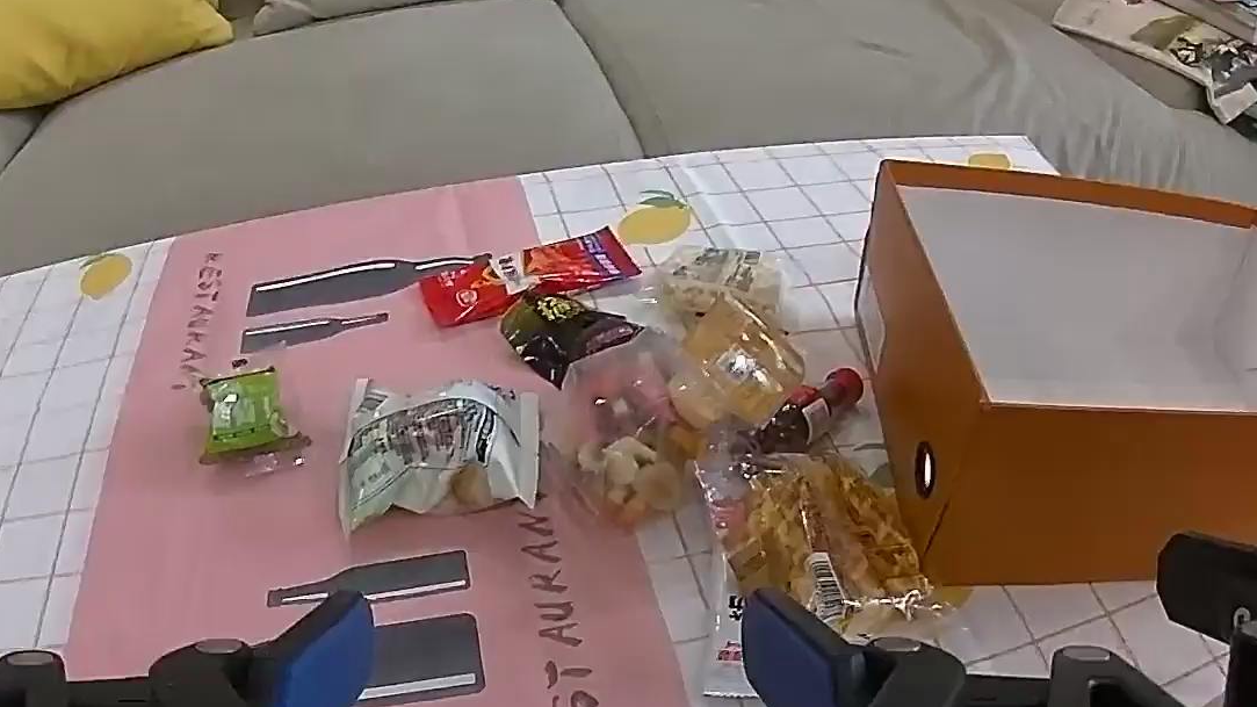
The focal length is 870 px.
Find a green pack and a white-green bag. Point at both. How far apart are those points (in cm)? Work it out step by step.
Green pack: pixel (241, 415), depth ~ 45.0 cm
White-green bag: pixel (436, 456), depth ~ 41.1 cm
Difference in the image plane ~ 11.6 cm
Depth difference = 45.0 - 41.1 = 3.9 cm
Total distance = sqrt(difference in the image plane**2 + depth difference**2) = sqrt(11.6**2 + 3.9**2) = 12.2 cm
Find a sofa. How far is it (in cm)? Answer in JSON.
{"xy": [436, 91], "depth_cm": 81.9}
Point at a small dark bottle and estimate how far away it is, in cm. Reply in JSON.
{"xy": [814, 408], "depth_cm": 43.6}
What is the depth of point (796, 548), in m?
0.358
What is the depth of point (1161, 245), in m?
0.457
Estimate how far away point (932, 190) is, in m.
0.463
